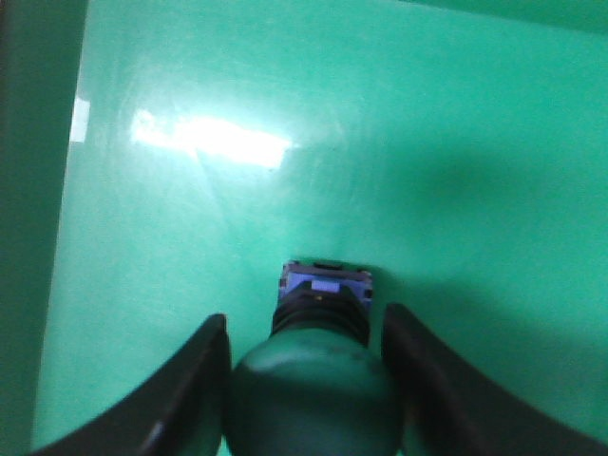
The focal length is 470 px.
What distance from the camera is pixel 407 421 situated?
0.09 m

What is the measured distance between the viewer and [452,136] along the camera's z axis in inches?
6.60

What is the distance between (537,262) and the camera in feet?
0.56

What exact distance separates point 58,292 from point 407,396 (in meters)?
0.15

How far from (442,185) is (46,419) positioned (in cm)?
17.7

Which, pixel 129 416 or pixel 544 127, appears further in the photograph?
pixel 544 127

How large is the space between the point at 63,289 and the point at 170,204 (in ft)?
0.17

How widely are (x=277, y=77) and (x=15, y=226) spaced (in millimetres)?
105

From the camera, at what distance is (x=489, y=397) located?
7.5cm

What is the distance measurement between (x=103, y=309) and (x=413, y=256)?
11.9cm

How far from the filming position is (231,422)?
0.305ft

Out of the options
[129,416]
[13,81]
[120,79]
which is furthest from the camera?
[120,79]

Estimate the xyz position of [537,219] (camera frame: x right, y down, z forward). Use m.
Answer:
(0.084, 0.001, 0.168)

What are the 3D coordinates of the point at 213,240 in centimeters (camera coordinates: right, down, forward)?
(-3.3, 0.9, 17.5)

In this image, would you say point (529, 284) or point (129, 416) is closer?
point (129, 416)

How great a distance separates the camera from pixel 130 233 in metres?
0.18

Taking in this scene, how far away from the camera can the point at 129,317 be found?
180mm

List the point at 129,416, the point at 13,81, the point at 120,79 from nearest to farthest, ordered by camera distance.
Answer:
the point at 129,416
the point at 13,81
the point at 120,79

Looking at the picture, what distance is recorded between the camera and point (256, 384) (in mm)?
93

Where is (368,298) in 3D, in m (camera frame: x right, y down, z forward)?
(0.022, 0.027, 0.152)

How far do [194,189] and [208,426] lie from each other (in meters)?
0.11

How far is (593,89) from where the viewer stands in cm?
16.3
